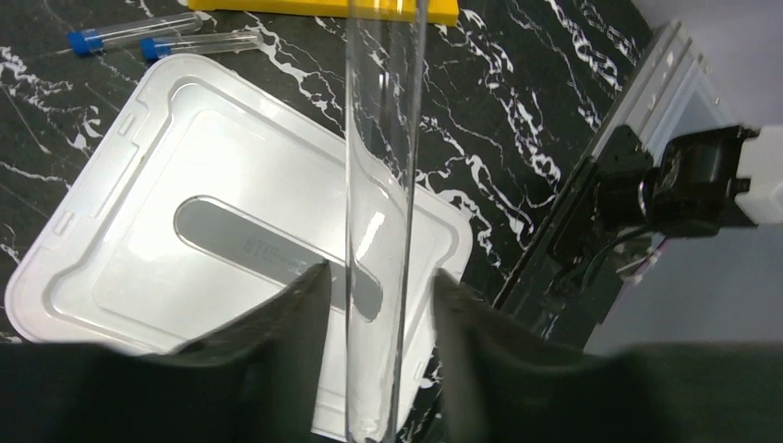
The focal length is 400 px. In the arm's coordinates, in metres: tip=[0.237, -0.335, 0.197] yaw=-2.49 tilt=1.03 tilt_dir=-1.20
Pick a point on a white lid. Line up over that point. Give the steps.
White lid: pixel (210, 154)
Where the gripper would land: (289, 266)
Offset right in the picture ≈ -0.058 m
Offset up in the picture ≈ 0.078 m
Picture right, in the arm's axes = (cos(yaw), sin(yaw)) = (cos(-2.49), sin(-2.49)) = (-0.795, -0.606)
Picture up, in the arm's axes = (-sin(yaw), cos(yaw)) = (0.606, -0.795)
Move = offset right × picture right + offset up × picture up = -0.058 × (-0.795, -0.606) + 0.078 × (0.606, -0.795) = (0.093, -0.027) m
Target = tip + move = (0.237, -0.335) + (0.093, -0.027) = (0.330, -0.362) m
Length of the move = √(0.093² + (-0.027)²) = 0.097 m
Lined up before moving (within 0.02 m)? 0.097 ≥ 0.02, so no
